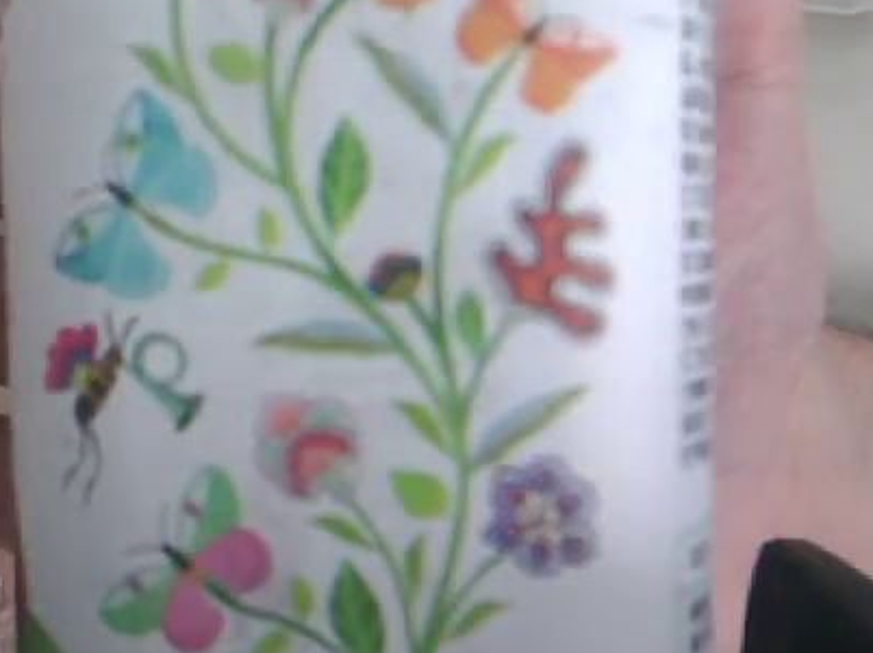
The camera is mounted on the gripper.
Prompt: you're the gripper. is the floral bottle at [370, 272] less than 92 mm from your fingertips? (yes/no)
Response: Yes.

